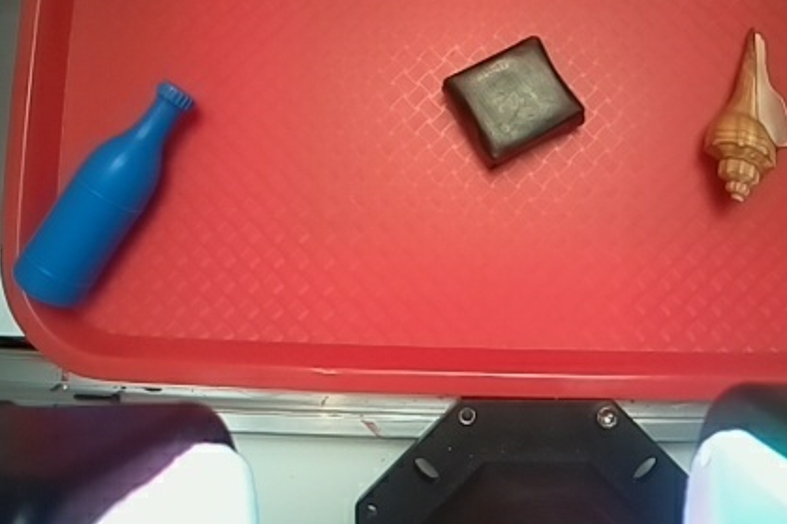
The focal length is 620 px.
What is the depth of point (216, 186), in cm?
30.7
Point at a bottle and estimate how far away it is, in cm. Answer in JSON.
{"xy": [59, 267], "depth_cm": 28.2}
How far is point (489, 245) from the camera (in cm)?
30.5
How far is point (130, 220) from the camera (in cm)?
29.4
